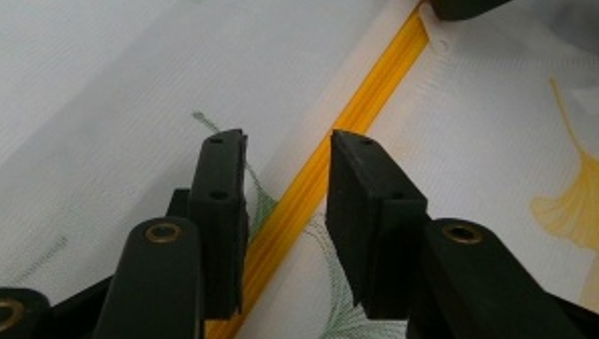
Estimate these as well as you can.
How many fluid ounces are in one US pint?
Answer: 16 US fluid ounces
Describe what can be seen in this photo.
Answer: A black two-jaw gripper is held over pale, fine-textured fabric decorated with green and yellow fan-shaped leaves. A long yellow-orange strip runs diagonally across the fabric and passes behind the gap between the jaws. There is a pale tab near the strip's upper end and a dark object at the top edge.
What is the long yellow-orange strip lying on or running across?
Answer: The strip runs across white fabric printed with leaves.
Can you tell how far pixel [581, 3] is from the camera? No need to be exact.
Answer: About 21cm.
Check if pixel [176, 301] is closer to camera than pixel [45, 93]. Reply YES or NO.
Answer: YES.
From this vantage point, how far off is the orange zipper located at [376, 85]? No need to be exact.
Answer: It's roughly 16cm from the lens.
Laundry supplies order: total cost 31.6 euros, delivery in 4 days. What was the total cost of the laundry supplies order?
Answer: 31.6 euros
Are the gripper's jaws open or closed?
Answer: The gripper's jaws are open, with a gap between them.
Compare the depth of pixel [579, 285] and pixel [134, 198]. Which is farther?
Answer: Pixel [579, 285] sits farther back.
